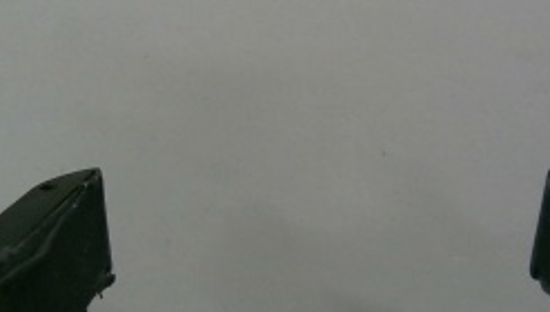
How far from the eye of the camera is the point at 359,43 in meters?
0.184

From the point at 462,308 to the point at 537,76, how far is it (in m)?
0.099

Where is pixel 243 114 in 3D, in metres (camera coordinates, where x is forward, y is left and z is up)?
(0.163, 0.010, 0.014)

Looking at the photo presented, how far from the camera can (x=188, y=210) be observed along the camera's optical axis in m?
0.143

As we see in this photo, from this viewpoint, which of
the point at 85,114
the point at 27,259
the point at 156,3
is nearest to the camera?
the point at 27,259

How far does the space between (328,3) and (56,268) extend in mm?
155

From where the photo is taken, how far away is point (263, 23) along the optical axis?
18.6cm

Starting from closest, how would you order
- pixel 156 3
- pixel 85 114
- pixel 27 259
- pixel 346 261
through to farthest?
1. pixel 27 259
2. pixel 346 261
3. pixel 85 114
4. pixel 156 3

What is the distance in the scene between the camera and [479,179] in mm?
156

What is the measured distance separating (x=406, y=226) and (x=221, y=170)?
5.9 cm

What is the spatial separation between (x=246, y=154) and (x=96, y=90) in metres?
0.056

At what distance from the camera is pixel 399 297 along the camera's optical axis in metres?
0.133

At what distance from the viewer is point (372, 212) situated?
5.77 inches

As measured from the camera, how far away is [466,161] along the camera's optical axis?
0.522ft

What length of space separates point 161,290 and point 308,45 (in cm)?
10.3

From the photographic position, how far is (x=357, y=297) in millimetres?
133

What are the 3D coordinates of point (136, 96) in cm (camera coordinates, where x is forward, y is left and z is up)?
(16.4, 4.7, 2.0)

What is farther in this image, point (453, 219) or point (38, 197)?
point (453, 219)

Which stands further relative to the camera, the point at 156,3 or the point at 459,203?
the point at 156,3

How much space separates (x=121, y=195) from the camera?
0.472 feet

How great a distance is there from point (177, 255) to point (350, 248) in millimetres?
50

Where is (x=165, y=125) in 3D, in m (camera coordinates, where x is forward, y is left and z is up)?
(0.158, 0.036, 0.010)

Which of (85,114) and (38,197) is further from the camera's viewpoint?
(85,114)
